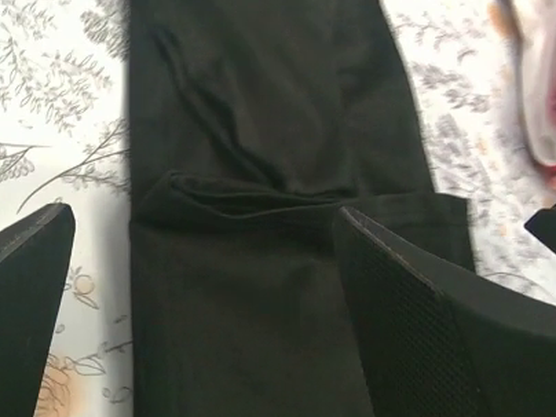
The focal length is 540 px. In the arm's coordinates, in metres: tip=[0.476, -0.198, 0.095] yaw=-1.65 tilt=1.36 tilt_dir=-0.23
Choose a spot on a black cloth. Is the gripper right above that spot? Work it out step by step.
Black cloth: pixel (274, 110)
Going straight down, the gripper lands at: (79, 272)
Gap right in the picture ≈ 0.091 m
Gap up in the picture ≈ 0.093 m
Picture right, in the arm's axes = (cos(yaw), sin(yaw)) = (cos(-1.65), sin(-1.65)) = (-0.079, -0.997)
Picture up, in the arm's axes = (-sin(yaw), cos(yaw)) = (0.997, -0.079)
Move = gap right × picture right + gap up × picture up = 0.091 × (-0.079, -0.997) + 0.093 × (0.997, -0.079) = (0.086, -0.098) m
Target = tip + move = (0.476, -0.198) + (0.086, -0.098) = (0.562, -0.296) m
Length of the move = √(0.086² + (-0.098)²) = 0.130 m
Lined up (within 0.02 m)? 0.130 ≥ 0.02, so no
